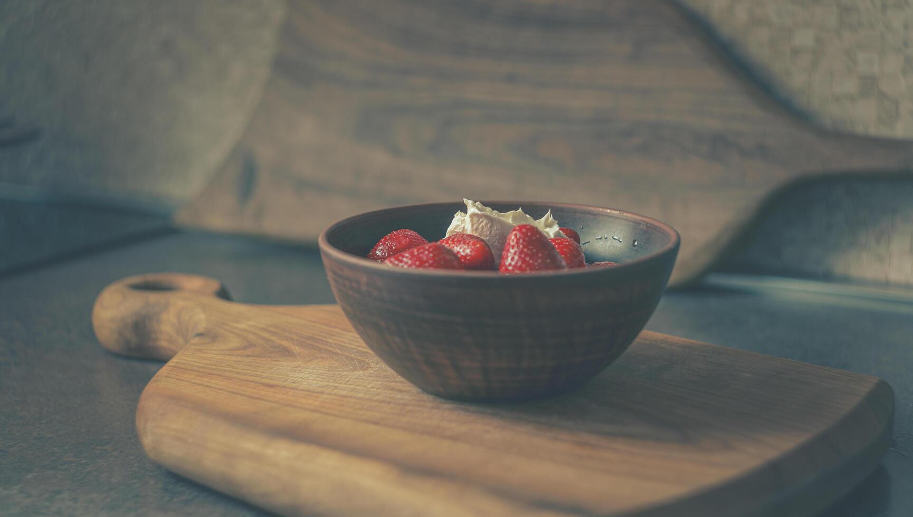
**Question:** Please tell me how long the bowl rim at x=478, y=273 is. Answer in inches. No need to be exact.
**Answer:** About 5 in

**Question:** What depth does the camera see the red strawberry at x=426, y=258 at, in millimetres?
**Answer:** About 439 mm

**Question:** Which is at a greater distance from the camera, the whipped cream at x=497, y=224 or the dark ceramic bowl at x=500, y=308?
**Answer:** The whipped cream

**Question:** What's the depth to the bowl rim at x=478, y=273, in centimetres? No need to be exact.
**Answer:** About 40 cm

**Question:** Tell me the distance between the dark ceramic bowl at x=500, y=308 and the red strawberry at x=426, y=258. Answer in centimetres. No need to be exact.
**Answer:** About 5 cm

